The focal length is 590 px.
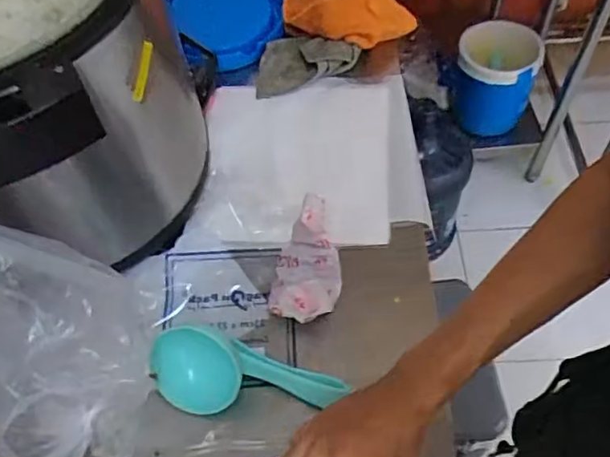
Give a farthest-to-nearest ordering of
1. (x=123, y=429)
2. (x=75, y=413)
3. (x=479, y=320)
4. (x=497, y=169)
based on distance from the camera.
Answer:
(x=497, y=169)
(x=123, y=429)
(x=75, y=413)
(x=479, y=320)

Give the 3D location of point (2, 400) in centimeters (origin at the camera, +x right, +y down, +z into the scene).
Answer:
(-22.6, 12.9, 43.9)

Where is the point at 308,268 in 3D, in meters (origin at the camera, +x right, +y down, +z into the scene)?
(0.004, 0.044, 0.654)

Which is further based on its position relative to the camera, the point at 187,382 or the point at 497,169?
the point at 497,169

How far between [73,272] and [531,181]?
4.965 feet

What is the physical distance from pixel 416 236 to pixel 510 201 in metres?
1.118

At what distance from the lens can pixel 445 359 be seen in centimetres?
45.3

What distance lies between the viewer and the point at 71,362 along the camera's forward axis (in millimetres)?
467

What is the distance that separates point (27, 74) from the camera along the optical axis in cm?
44.9

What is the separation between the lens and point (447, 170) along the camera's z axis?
4.503ft

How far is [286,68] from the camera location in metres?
0.876

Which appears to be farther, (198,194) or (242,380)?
(198,194)

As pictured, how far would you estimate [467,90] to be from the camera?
1.655 metres

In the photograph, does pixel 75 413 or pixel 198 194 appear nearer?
pixel 75 413

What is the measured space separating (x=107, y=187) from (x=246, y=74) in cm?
34.1

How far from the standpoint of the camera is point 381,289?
67.8cm

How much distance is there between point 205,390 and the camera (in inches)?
23.78

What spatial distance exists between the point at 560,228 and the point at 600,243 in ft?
0.094

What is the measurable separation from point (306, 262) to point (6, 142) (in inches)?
12.68

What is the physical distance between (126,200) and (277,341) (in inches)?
9.21

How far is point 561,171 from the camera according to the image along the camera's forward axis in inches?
68.07

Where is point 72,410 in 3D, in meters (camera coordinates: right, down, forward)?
(-0.213, 0.168, 0.539)

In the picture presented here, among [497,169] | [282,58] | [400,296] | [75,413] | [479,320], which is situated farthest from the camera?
[497,169]
